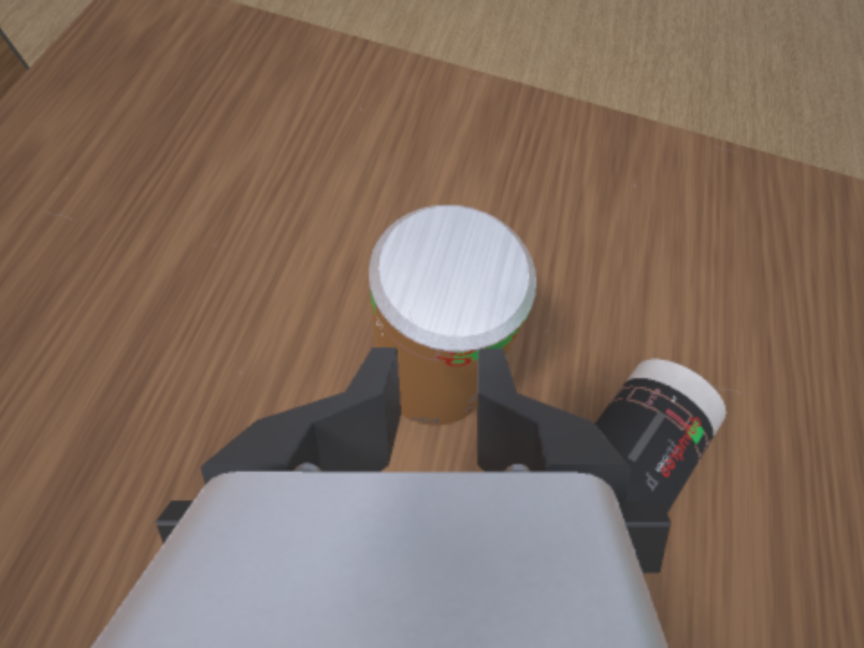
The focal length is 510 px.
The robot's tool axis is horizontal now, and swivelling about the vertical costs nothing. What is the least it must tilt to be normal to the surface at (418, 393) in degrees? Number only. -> 0
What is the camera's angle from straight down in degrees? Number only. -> 25
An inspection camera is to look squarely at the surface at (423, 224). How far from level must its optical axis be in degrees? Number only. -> 89
